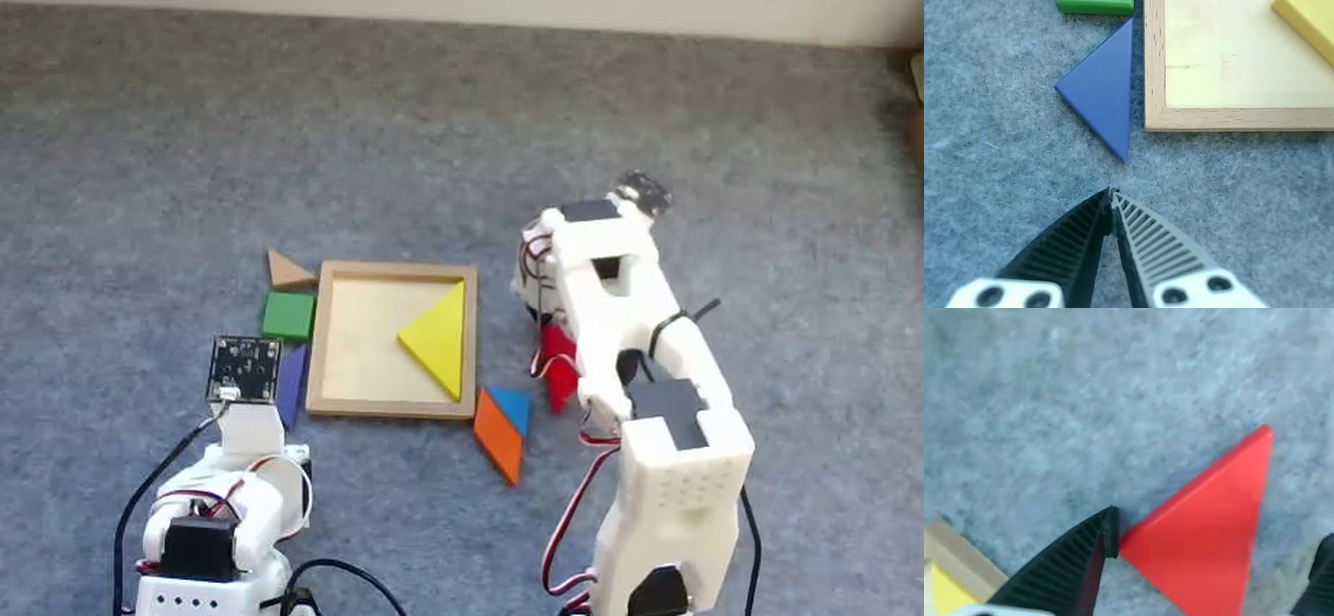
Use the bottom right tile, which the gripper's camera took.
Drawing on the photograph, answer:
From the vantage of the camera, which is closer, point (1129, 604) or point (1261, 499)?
point (1261, 499)

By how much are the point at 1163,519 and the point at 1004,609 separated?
2.15 inches

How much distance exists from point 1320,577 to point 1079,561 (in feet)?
0.220

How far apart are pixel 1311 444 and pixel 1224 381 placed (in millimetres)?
37

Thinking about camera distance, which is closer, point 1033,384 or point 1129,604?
point 1033,384

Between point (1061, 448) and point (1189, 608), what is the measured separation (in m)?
0.078

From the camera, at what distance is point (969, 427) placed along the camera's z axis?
0.358 feet

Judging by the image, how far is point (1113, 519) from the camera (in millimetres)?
111

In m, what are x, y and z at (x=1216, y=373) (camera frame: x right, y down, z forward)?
(0.027, -0.028, 0.096)

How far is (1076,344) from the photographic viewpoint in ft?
0.315

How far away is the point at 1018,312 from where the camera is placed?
94mm

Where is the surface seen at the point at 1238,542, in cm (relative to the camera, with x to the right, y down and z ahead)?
(3.8, 2.8, 10.9)

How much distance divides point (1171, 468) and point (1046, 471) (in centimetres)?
4.5

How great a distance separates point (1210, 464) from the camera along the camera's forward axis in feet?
0.354

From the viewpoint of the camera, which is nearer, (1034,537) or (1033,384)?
(1033,384)

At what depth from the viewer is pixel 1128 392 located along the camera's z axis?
0.329ft

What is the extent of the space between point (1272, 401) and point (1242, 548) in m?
0.051

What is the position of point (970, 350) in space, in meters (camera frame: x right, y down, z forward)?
(-0.050, -0.035, 0.099)

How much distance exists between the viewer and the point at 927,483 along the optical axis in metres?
0.119

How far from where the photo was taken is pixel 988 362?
100mm

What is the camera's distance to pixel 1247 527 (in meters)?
0.106
